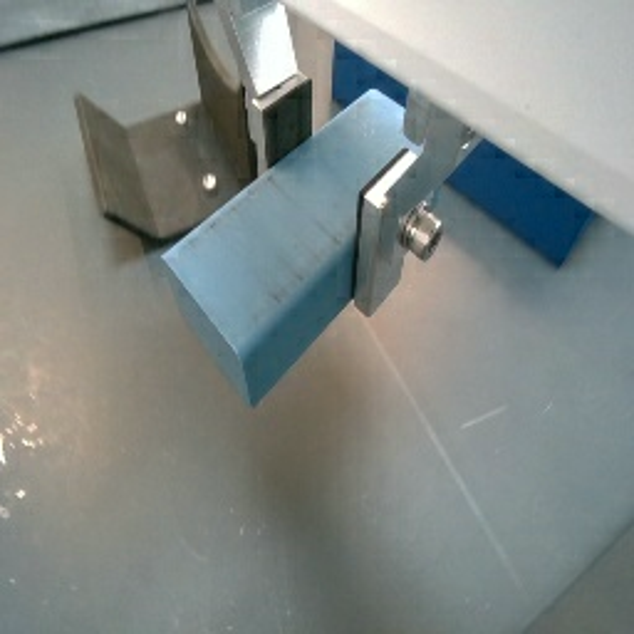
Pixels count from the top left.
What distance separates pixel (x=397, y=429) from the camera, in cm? 21.2
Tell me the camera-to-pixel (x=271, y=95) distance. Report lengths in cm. 13.5
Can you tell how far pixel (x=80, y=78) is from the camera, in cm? 38.7
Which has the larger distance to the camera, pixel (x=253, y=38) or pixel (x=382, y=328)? pixel (x=382, y=328)
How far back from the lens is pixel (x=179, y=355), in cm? 23.3
